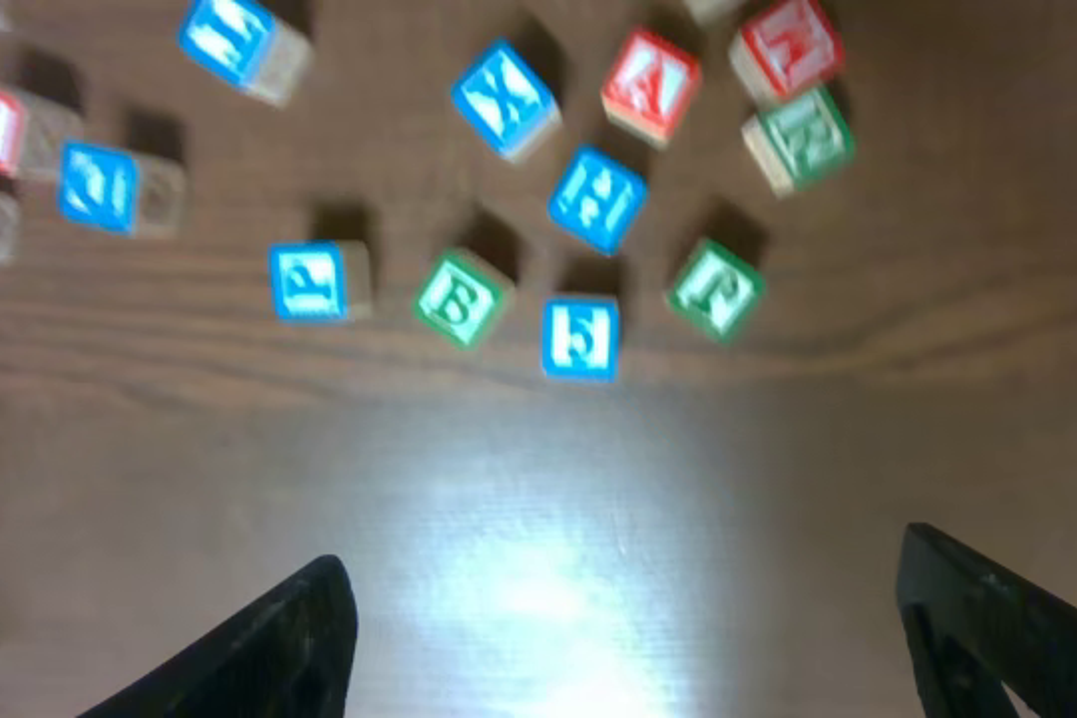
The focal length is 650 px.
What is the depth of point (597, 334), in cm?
26.4
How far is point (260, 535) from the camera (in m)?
0.320
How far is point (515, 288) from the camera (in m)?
0.290
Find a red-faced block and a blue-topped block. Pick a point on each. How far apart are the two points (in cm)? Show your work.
Red-faced block: at (653, 86), depth ≈ 24.6 cm
Blue-topped block: at (581, 320), depth ≈ 26.3 cm
Difference in the image plane ≈ 9.2 cm
Depth difference = 26.3 - 24.6 = 1.7 cm
Distance = √(difference in the image plane² + depth difference²) = √(9.2² + 1.7²) = 9.4 cm
